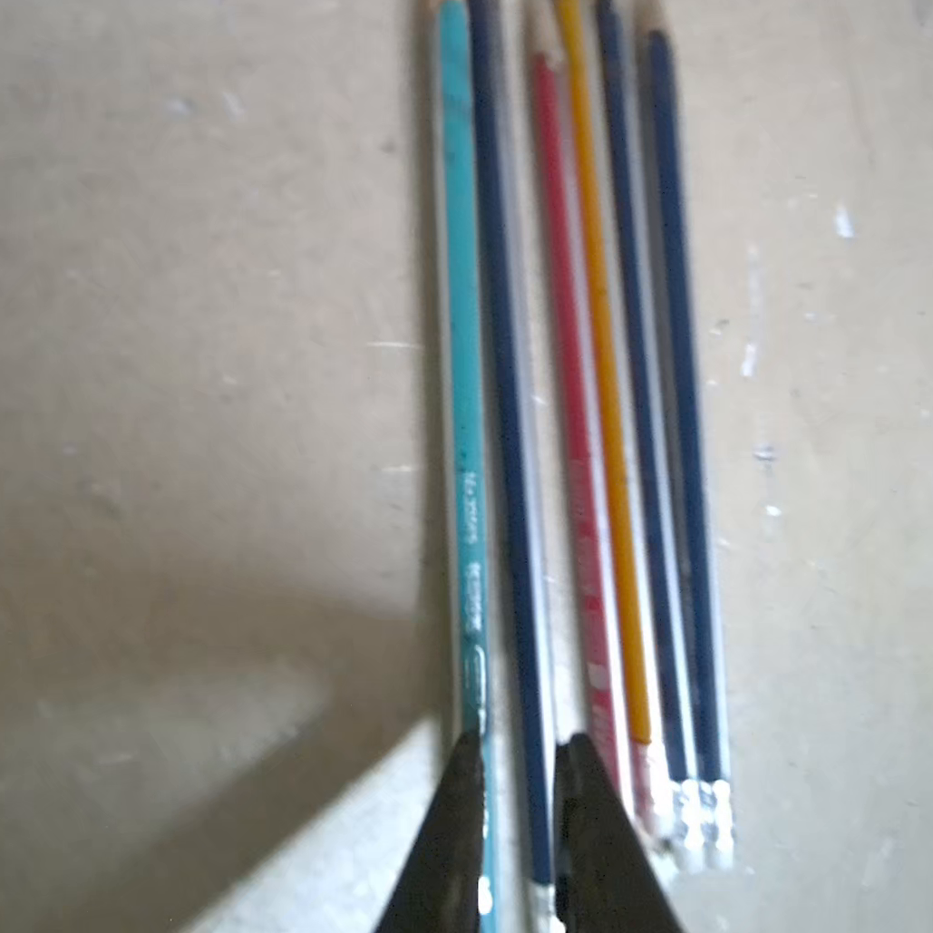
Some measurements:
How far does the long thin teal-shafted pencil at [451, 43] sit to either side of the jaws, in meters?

With respect to the gripper tips, the lateral displacement of the long thin teal-shafted pencil at [451, 43] is 0.012 m to the left.

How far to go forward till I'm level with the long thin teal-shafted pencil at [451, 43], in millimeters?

Moving straight along its axis, the tool tip reaches the level of the long thin teal-shafted pencil at [451, 43] after 59 mm.

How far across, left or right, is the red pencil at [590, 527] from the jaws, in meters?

The lateral offset of the red pencil at [590, 527] from the gripper fingertips is 0.013 m to the right.

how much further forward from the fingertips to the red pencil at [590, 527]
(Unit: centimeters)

The along-axis distance from the fingertips to the red pencil at [590, 527] works out to 3.6 cm.

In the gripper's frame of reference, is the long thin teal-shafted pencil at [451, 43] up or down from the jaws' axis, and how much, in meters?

For the arm to point straight at the long thin teal-shafted pencil at [451, 43], its up/down shift in the end effector's frame is 0.096 m up.

